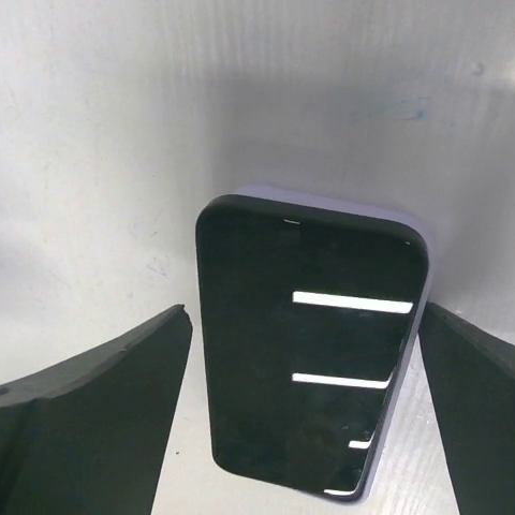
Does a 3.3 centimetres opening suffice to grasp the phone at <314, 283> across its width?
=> No.
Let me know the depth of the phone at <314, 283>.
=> Depth: 13.6 centimetres.
